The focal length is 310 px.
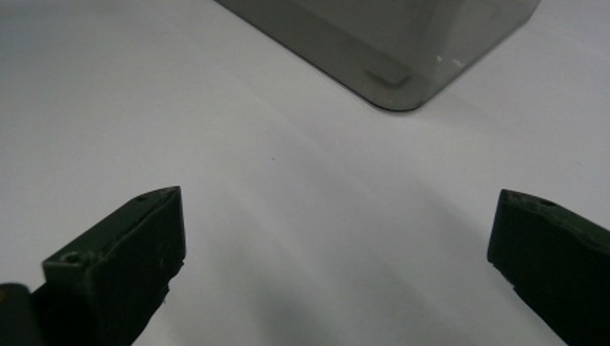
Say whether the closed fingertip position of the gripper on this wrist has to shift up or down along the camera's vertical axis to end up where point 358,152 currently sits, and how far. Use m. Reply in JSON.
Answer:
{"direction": "up", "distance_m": 0.019}

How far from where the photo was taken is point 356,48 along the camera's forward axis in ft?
0.67

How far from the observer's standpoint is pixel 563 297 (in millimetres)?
68

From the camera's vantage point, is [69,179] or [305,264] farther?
[69,179]

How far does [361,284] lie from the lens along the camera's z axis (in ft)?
0.41

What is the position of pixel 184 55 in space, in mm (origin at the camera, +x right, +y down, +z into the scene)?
(-79, -78, 206)

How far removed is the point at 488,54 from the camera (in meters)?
0.20

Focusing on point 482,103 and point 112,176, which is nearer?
point 112,176

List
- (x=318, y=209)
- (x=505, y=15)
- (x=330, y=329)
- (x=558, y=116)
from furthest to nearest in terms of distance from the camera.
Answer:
(x=505, y=15)
(x=558, y=116)
(x=318, y=209)
(x=330, y=329)

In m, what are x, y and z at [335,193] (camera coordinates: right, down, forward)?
(0.015, 0.009, 0.146)

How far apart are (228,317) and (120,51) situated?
0.19m

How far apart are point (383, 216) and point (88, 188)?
142 mm

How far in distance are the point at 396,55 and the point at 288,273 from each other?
15.1 cm

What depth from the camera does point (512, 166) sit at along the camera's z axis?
15.2 cm

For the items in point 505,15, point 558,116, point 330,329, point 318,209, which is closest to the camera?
point 330,329

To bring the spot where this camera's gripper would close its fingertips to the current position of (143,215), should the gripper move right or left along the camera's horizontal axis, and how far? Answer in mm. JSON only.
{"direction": "left", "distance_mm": 46}

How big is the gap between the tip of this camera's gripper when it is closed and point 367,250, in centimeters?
3.5

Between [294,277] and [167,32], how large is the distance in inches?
7.66

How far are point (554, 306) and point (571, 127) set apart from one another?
0.14m

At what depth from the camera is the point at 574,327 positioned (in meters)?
0.07

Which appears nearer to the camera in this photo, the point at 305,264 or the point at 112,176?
the point at 305,264

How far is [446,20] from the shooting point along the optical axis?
0.22 metres

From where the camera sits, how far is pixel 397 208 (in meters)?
0.14

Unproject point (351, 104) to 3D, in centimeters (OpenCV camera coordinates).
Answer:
(2.7, -3.9, 17.7)

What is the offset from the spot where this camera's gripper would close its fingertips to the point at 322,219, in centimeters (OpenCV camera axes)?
(0.0, 1.2, 2.7)

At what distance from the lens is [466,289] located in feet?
0.40
